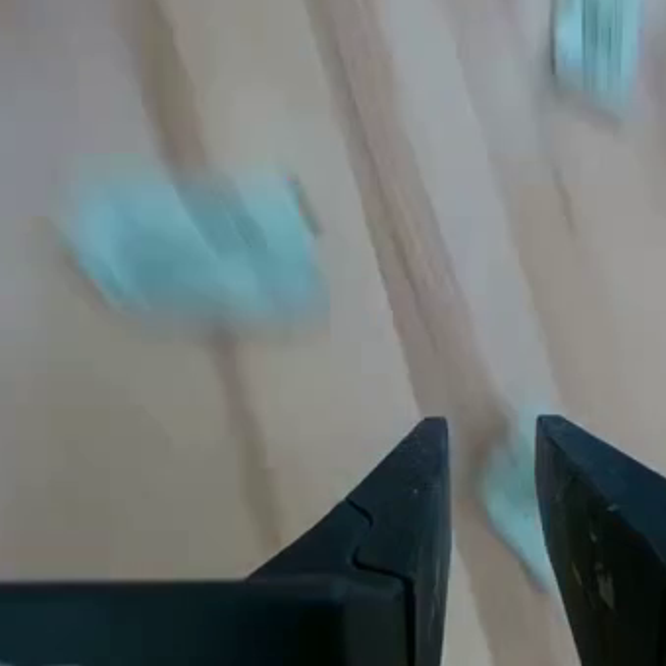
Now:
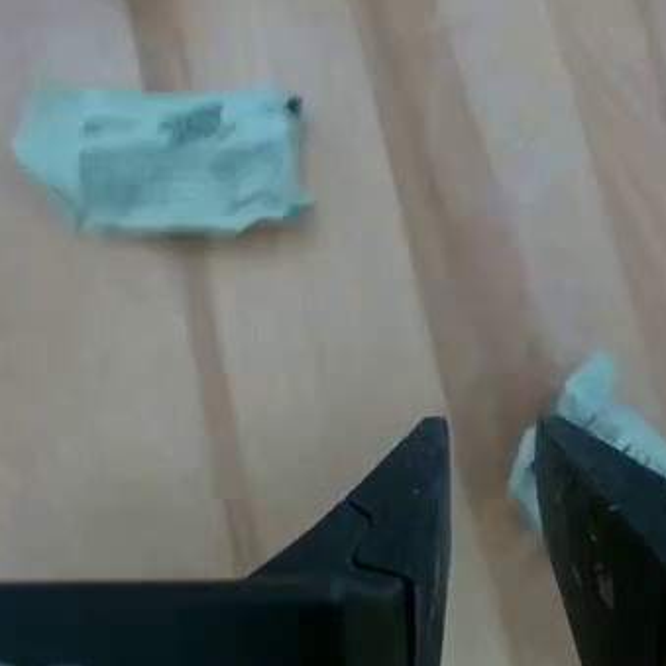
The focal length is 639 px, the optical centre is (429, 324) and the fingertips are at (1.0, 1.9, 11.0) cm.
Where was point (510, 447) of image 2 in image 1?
[478, 481]
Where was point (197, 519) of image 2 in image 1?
[236, 538]
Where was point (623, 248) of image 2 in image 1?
[541, 321]
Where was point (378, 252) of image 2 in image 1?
[367, 319]
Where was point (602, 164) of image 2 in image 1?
[524, 256]
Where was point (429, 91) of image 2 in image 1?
[397, 183]
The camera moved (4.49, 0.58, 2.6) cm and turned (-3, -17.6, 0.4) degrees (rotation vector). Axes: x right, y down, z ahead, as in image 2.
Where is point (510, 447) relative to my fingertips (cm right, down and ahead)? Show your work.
Same point in image 1: (478, 481)
Lens distortion: small
With the camera's turn undone = (478, 481) rotated by (3, 17.6, -0.4) degrees = (686, 455)
Shift in x = 686 − 510 = 176 px
Pixels from centre = 686 − 429 = 257 px
Depth = (focal length × move right − pixels from centre × move ahead) / shift = (639 × 4.49 − 257 × 2.6) / 176 = (2869.11 − 668.2) / 176 = 2200.91 / 176 = 12.5 cm
Right of the camera = (x − centre x) × depth / focal length = (510 − 429) × 12.5 / 639 = 1.6 cm
Down from the camera = (y − centre y) × depth / focal length = (447 − 324) × 12.5 / 639 = 2.4 cm
Offset = (right, down, depth) − fingertips = (1.6, 2.4, 12.5) − (1.0, 1.9, 11.0) = (0.6, 0.5, 1.5) cm
Between the fingers? maybe
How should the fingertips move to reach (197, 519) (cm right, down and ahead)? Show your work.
Same point in image 1: (236, 538)
Lens distortion: small
With the camera's turn undone = (236, 538) rotated by (3, 17.6, -0.4) degrees = (441, 494)
Shift in x = 441 − 197 = 244 px
Pixels from centre = 441 − 429 = 12 px
Depth = (focal length × move right − pixels from centre × move ahead) / shift = (639 × 4.49 − 12 × 2.6) / 244 = (2869.11 − 31.2) / 244 = 2837.91 / 244 = 11.6 cm
Right of the camera = (x − centre x) × depth / focal length = (197 − 429) × 11.6 / 639 = -4.2 cm
Down from the camera = (y − centre y) × depth / focal length = (519 − 324) × 11.6 / 639 = 3.5 cm
Offset = (right, down, depth) − fingertips = (-4.2, 3.5, 11.6) − (1.0, 1.9, 11.0) = (-5.2, 1.6, 0.6) cm
Between the fingers? no
